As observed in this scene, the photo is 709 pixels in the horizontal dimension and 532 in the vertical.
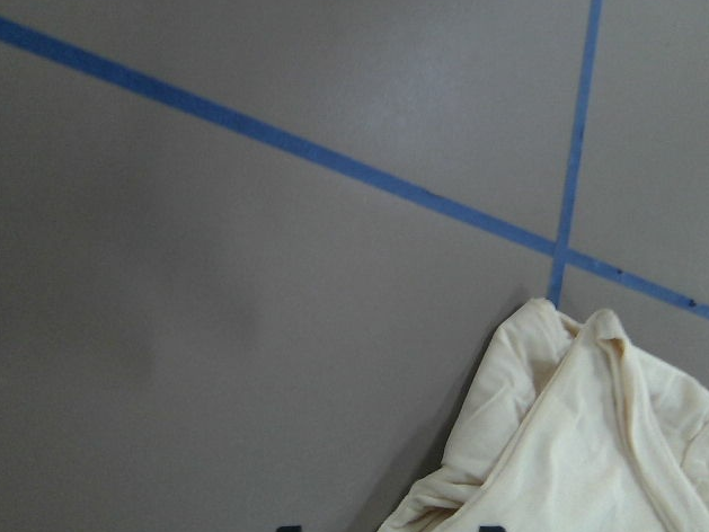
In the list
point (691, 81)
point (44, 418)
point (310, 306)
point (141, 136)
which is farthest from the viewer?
point (691, 81)

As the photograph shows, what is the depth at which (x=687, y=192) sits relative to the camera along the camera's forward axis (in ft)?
1.212

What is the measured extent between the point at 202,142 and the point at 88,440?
0.134 m

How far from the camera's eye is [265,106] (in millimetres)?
250

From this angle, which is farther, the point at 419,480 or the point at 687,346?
the point at 687,346

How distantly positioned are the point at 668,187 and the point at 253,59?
0.292 meters

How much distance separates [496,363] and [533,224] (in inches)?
3.41

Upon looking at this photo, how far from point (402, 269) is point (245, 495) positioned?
0.131 meters

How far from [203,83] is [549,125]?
0.206m

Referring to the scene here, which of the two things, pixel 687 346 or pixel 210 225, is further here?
pixel 687 346

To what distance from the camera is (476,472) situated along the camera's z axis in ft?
0.837

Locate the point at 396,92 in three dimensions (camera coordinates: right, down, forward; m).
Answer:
(0.022, -0.092, 0.280)

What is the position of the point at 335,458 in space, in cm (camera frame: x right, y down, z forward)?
(-0.9, 9.2, 25.1)

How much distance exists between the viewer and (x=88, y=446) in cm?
20.9

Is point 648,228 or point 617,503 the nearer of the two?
point 617,503

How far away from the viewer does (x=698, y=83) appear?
0.390 metres

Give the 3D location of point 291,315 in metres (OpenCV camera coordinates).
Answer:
(-0.030, 0.023, 0.248)

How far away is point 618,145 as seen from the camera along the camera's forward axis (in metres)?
0.347

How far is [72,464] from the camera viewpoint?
206mm

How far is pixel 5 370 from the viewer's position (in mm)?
200

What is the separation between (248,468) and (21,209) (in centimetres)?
14.3

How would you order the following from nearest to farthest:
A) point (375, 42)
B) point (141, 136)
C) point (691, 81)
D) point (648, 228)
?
point (141, 136) → point (375, 42) → point (648, 228) → point (691, 81)

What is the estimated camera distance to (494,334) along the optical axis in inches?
11.68
